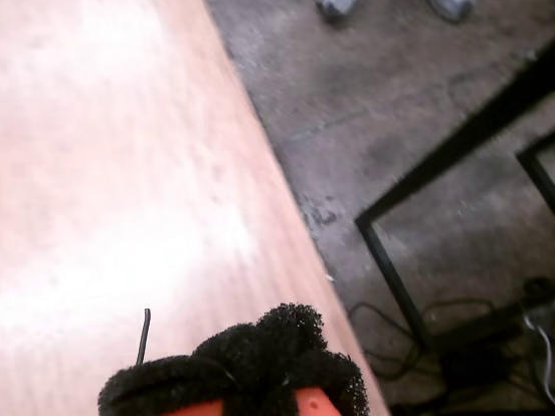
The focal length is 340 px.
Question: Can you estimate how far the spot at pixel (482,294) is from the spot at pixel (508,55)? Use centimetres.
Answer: Straight line: 58.0 cm.

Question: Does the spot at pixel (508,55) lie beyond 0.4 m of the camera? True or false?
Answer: True

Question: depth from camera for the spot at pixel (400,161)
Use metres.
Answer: The depth is 0.821 m.

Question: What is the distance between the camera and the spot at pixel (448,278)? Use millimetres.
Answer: 787 mm, roughly.

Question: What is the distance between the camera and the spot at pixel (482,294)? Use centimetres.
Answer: 79.2 cm or so.

